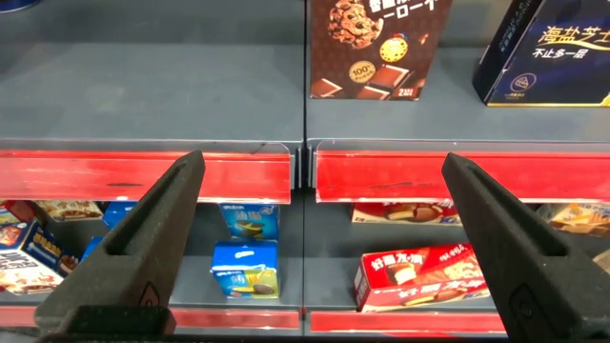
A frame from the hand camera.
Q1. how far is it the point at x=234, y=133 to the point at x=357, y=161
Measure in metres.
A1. Straight line: 0.097m.

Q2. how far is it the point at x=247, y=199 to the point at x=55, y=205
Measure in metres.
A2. Straight line: 0.565m.

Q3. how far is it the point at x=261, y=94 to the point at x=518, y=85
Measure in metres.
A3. Straight line: 0.209m.

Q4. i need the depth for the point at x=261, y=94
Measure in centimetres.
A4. About 27.0cm from the camera.

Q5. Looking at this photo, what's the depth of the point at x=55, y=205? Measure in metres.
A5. Close to 0.606m.

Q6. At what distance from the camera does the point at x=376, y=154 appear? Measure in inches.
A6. The depth is 9.2in.

